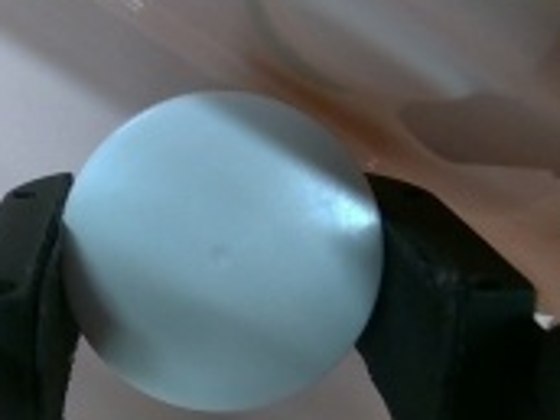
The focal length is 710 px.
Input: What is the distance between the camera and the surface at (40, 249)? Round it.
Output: 8 cm
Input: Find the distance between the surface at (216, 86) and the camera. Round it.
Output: 15 cm
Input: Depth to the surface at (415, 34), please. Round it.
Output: 15 cm
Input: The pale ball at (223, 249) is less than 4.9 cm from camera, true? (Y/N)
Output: N
